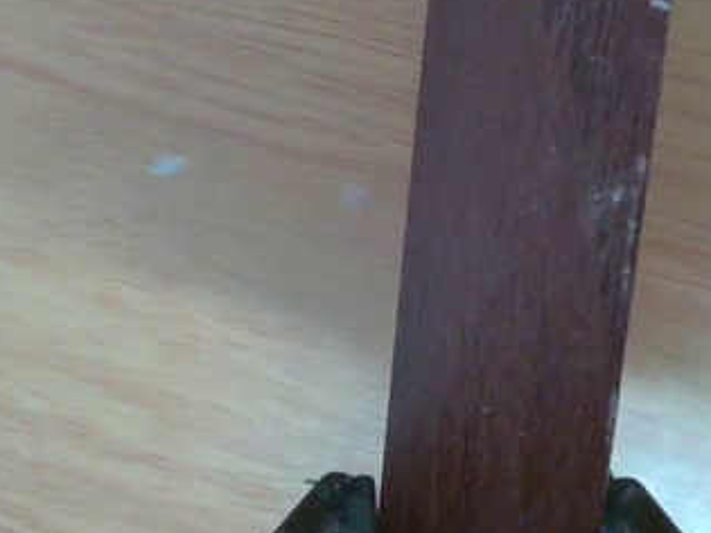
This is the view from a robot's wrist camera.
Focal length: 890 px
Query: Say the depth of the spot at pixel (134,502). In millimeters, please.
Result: About 140mm
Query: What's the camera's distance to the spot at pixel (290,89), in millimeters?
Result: About 117mm
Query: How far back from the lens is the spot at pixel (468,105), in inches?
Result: About 3.1in
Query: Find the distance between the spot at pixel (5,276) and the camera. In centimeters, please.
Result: About 13.4cm
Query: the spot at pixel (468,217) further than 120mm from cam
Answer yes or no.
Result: No
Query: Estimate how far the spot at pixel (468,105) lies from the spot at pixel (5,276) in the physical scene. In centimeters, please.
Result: About 8.3cm
